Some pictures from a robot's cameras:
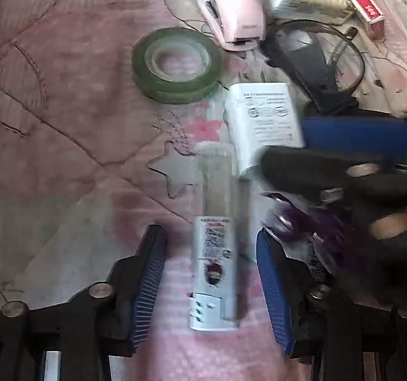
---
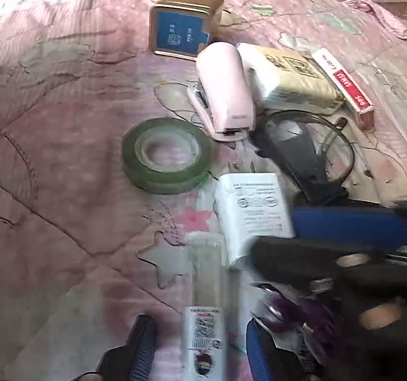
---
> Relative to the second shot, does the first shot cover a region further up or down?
down
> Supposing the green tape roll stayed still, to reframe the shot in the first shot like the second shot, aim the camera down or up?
up
